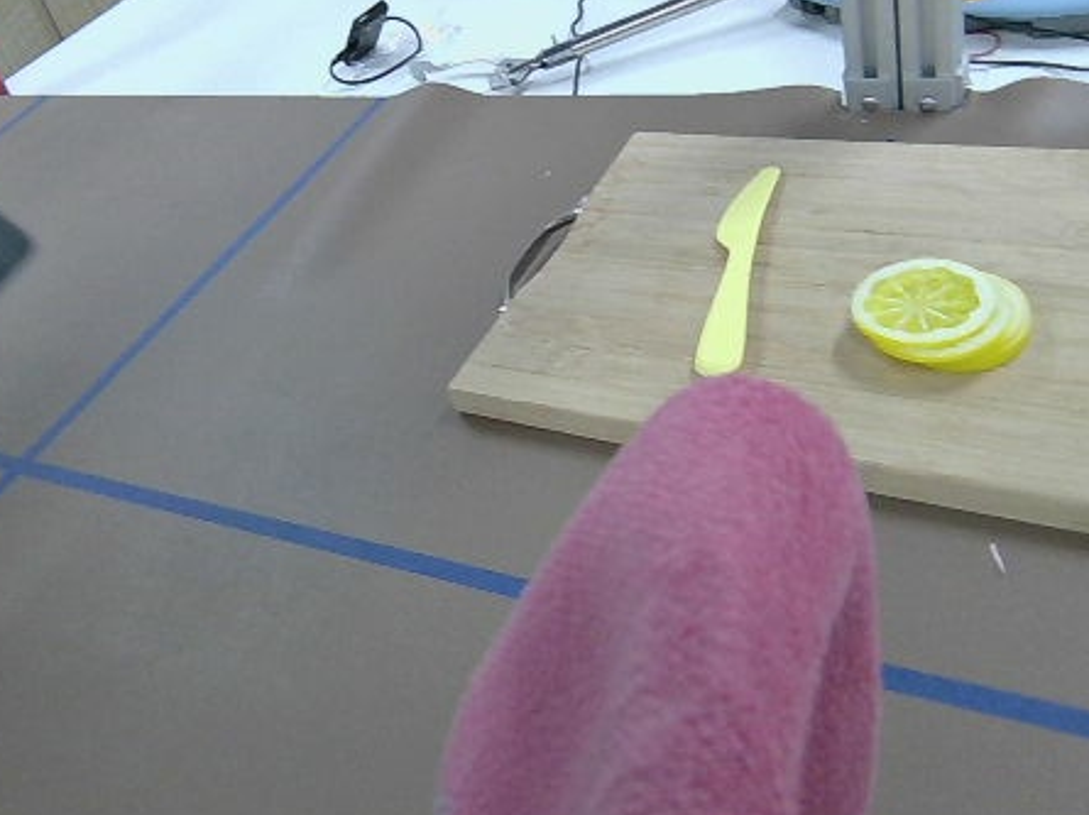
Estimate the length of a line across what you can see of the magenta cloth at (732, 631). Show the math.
Physical size ≈ 5.8 cm
Opposite edges: (502, 631), (874, 631)
Size in the image = 874 - 502 = 372 px
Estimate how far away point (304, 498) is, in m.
0.544
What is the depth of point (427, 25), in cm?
124.9
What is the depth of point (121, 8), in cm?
158.3
